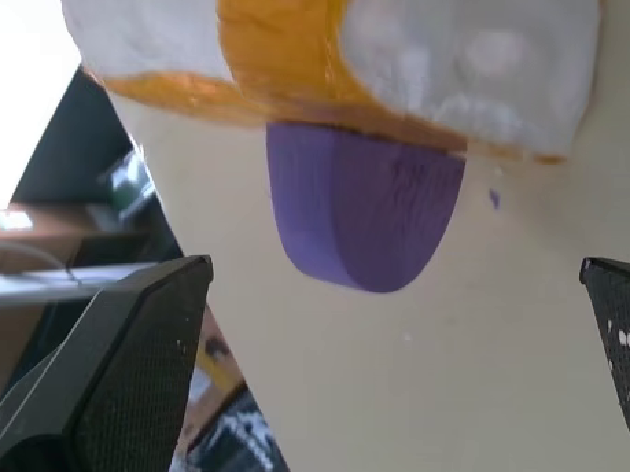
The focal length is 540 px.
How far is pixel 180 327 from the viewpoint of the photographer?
0.088 metres

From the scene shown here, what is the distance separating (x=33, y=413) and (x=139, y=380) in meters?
0.014

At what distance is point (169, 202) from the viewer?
0.371 m

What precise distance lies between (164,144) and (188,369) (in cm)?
30.1

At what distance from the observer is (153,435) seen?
0.248 feet

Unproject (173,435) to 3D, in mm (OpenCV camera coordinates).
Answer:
(-21, 30, 84)

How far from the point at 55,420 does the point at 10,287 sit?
1.060 meters

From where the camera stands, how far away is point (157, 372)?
0.255ft

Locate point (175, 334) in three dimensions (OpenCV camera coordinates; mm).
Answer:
(-22, 15, 86)

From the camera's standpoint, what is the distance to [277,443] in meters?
0.327

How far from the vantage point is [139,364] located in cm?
7.2

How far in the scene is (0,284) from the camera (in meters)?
0.987

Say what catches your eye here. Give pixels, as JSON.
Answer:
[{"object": "purple disc", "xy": [361, 210]}]

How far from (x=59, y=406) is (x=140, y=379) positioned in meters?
0.013

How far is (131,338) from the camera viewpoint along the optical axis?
0.231 ft
